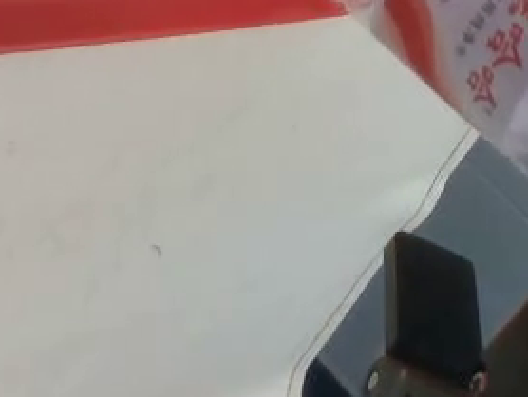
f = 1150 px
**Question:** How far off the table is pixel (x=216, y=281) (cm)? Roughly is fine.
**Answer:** 0

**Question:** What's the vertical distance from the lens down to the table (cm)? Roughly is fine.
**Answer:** 24

